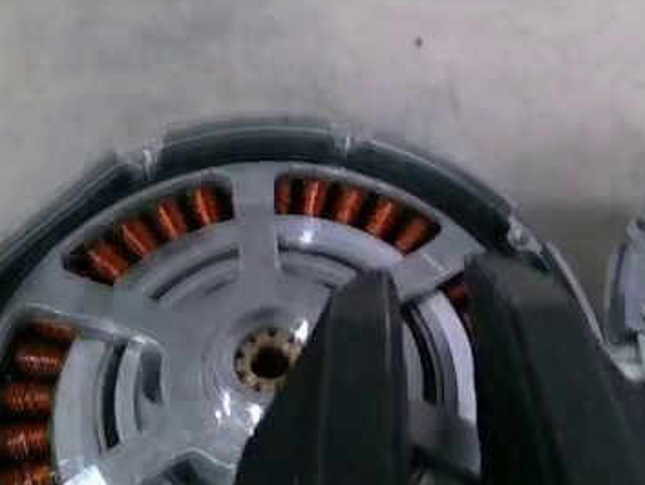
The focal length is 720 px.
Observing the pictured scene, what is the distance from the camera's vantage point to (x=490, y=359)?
79 mm

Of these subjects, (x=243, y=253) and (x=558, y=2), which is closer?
(x=243, y=253)

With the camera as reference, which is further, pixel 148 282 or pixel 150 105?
pixel 150 105

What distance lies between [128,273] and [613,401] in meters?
0.069

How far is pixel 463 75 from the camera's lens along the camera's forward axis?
0.546ft

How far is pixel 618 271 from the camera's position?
0.108 m

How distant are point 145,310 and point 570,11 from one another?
0.135 m

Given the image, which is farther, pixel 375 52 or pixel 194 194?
pixel 375 52

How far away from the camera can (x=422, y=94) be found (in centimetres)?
16.3

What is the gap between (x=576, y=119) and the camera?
6.26 inches

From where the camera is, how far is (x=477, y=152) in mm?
154

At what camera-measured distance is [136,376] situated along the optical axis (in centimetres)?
10.0

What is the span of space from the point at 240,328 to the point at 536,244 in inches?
1.96

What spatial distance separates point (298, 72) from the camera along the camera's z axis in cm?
16.6

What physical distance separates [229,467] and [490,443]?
3.5cm

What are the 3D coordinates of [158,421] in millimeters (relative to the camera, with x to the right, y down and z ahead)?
(-21, 23, 96)

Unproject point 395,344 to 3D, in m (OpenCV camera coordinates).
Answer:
(0.008, 0.010, 0.074)

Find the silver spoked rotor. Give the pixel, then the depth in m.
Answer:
(139, 399), 0.098 m
